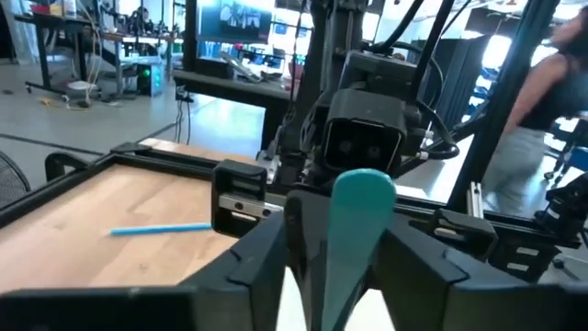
Measured from the camera, the spot at (195, 259) is 0.402 meters away.
The real-world distance between the spoon @ (361, 199) and the spot at (164, 281) is approximately 0.349 meters.
The distance from the camera to the spot at (329, 160) is 0.203 meters.
Measured from the camera, the closer of the spoon @ (361, 199) and the spot at (164, 281) is the spoon @ (361, 199).
